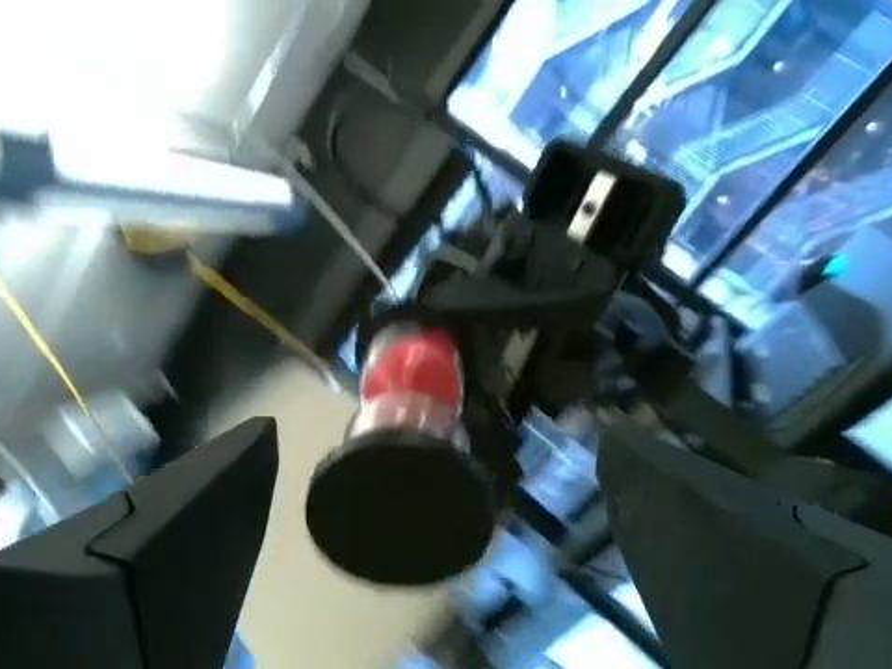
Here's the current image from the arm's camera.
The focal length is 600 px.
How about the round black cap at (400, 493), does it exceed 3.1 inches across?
No.
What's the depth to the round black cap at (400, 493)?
14 centimeters.
